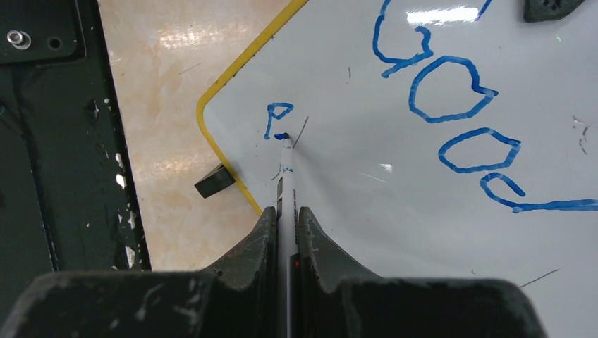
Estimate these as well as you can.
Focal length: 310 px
open gripper how much for the blue handwritten lettering @ column 484, row 130? Answer in a sentence.

The real-world width of the blue handwritten lettering @ column 484, row 130 is close to 1.9 cm.

